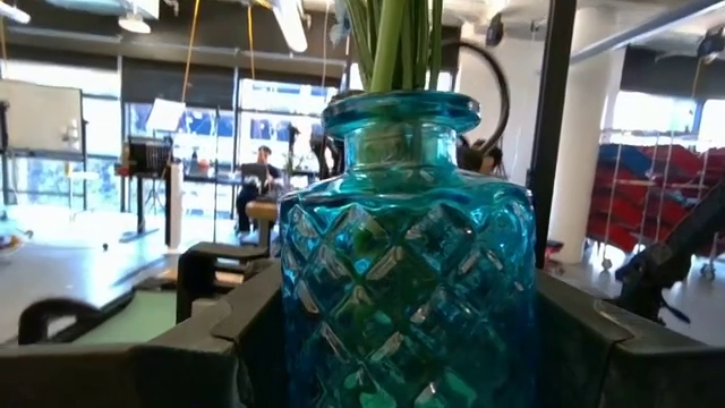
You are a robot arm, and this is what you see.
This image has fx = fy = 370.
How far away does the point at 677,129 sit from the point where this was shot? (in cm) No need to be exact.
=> 430 centimeters
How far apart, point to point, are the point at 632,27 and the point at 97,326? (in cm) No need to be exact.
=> 430 centimeters
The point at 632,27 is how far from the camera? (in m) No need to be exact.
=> 3.27 meters
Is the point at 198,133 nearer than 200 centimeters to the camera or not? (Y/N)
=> N
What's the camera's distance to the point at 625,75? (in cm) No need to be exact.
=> 428 centimeters
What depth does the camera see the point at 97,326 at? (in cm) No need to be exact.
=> 55 centimeters
